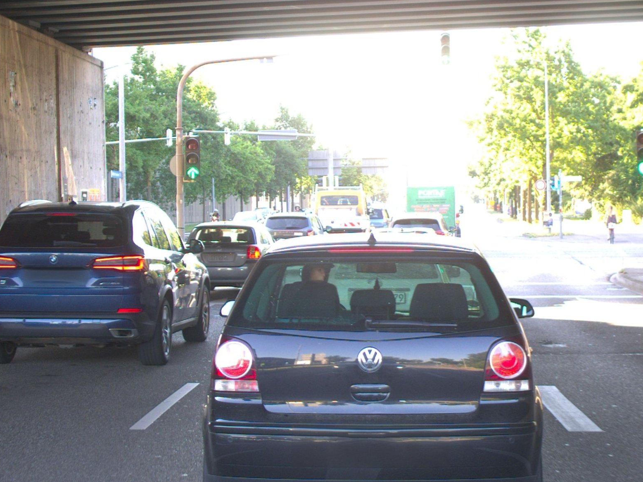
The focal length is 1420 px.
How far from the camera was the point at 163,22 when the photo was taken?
26405 mm

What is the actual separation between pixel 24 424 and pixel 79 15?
16.3 metres

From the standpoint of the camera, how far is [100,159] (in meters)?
28.9

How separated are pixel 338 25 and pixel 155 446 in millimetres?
19048

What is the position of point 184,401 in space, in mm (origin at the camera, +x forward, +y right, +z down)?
(12019, -1158, 1354)

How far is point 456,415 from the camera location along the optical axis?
20.1 feet

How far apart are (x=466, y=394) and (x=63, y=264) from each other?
8.43m

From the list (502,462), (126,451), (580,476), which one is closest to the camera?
(502,462)

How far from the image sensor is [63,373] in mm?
14252

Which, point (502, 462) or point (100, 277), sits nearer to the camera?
point (502, 462)

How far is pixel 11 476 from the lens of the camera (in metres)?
8.51

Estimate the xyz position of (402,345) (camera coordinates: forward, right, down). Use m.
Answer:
(6.07, 0.34, 0.44)

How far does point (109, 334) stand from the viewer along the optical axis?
13.8 m

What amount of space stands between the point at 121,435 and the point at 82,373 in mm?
4180

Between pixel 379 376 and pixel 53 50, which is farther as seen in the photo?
pixel 53 50

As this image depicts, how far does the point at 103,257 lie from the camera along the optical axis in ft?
45.0

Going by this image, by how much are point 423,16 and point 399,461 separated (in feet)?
68.7

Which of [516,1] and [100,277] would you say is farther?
[516,1]

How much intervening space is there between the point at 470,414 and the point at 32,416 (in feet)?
19.9

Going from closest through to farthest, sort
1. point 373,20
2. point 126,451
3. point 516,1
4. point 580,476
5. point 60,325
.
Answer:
point 580,476
point 126,451
point 60,325
point 516,1
point 373,20

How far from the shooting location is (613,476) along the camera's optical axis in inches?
338

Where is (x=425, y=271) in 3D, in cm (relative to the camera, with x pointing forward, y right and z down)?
(630, 46, 14)

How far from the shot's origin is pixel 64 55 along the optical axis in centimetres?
2617
